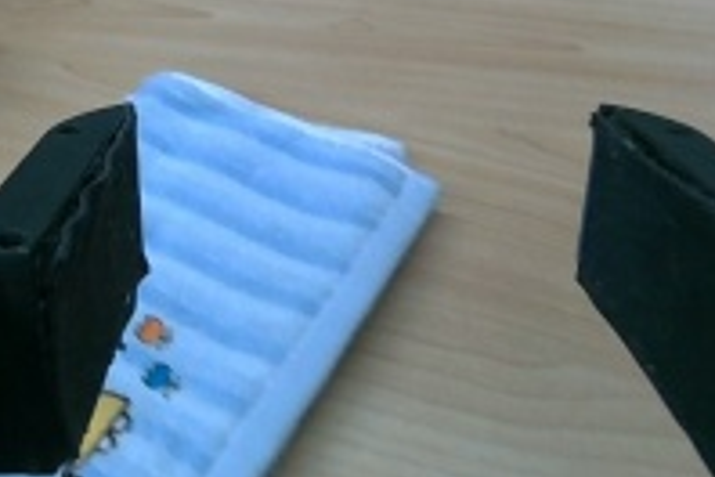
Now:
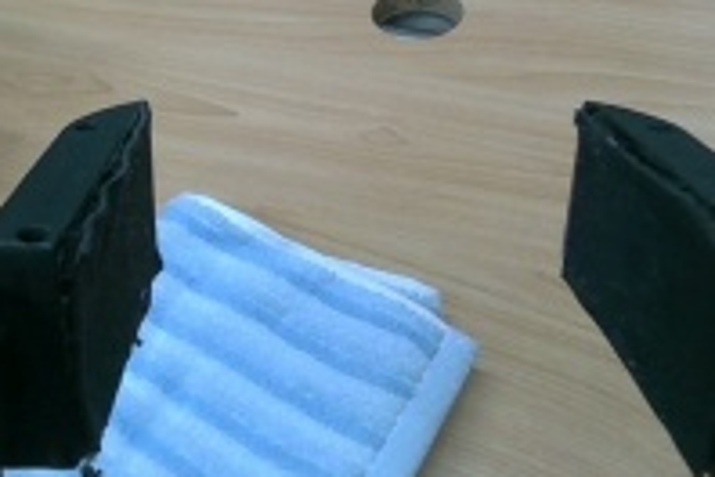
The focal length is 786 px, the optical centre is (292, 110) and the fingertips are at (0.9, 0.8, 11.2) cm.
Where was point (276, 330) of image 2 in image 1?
[247, 183]
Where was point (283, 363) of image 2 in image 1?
[254, 210]
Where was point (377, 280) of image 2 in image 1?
[343, 135]
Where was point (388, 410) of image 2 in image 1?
[353, 239]
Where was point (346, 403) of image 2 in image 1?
[314, 238]
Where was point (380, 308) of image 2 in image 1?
[346, 156]
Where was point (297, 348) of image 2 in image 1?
[268, 197]
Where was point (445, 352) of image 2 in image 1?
[409, 191]
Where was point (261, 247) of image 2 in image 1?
[233, 113]
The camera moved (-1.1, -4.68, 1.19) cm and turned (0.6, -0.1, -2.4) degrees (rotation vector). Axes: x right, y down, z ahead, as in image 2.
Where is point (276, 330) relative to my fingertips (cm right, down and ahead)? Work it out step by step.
Same point in image 1: (247, 183)
Lens distortion: small
Without the rotation = (247, 183) rotated by (-0.6, 0.1, 2.4) degrees = (245, 189)
Parallax in y = 189 − 330 = -141 px
Pixels from centre = 189 − 110 = 79 px
Depth = (focal length × move down − pixels from centre × move ahead) / parallax = (786 × (-4.68) − 79 × 1.19) / (-141) = (-3678.48 − 94.01) / (-141) = -3772.49 / (-141) = 26.8 cm
Right of the camera = (x − centre x) × depth / focal length = (276 − 292) × 26.8 / 786 = -0.5 cm
Down from the camera = (y − centre y) × depth / focal length = (330 − 110) × 26.8 / 786 = 7.5 cm
Offset = (right, down, depth) − fingertips = (-0.5, 7.5, 26.8) − (0.9, 0.8, 11.2) = (-1.4, 6.7, 15.6) cm
Would the fingertips close on that exact spot? no
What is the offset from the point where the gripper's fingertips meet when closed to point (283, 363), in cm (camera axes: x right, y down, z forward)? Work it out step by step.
Same point in image 1: (254, 210)
Lens distortion: small
Without the rotation = (254, 210) rotated by (-0.6, 0.1, 2.4) degrees = (251, 217)
Parallax in y = 217 − 363 = -146 px
Pixels from centre = 217 − 110 = 107 px
Depth = (focal length × move down − pixels from centre × move ahead) / parallax = (786 × (-4.68) − 107 × 1.19) / (-146) = (-3678.48 − 127.33) / (-146) = -3805.81 / (-146) = 26.1 cm
Right of the camera = (x − centre x) × depth / focal length = (283 − 292) × 26.1 / 786 = -0.3 cm
Down from the camera = (y − centre y) × depth / focal length = (363 − 110) × 26.1 / 786 = 8.4 cm
Offset = (right, down, depth) − fingertips = (-0.3, 8.4, 26.1) − (0.9, 0.8, 11.2) = (-1.2, 7.6, 14.9) cm
Would the fingertips close on that exact spot? no
